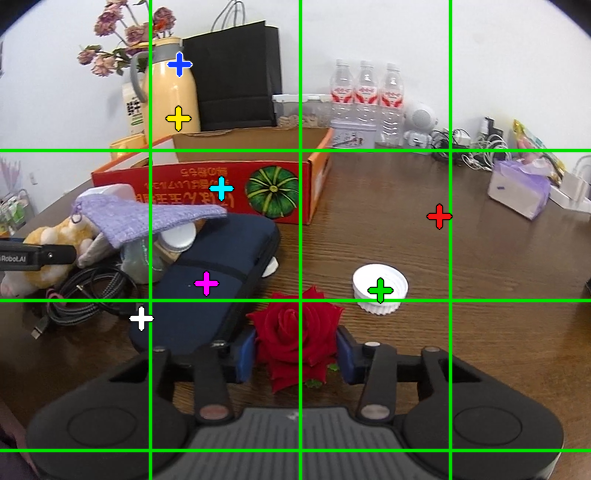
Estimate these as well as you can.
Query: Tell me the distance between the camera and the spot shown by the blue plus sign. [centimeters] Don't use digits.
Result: Forty-six centimetres
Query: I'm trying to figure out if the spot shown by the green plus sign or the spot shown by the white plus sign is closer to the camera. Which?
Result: The spot shown by the white plus sign
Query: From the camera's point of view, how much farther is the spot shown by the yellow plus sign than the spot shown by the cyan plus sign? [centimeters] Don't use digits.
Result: Twenty-four centimetres
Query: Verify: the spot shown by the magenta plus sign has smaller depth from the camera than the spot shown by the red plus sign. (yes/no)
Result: Yes
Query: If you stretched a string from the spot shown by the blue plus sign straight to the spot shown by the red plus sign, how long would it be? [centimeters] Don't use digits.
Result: Sixty-two centimetres
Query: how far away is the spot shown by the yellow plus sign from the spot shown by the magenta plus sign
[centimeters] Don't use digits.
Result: Fifty-four centimetres
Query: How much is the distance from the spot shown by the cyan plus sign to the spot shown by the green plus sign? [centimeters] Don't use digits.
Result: Twenty centimetres
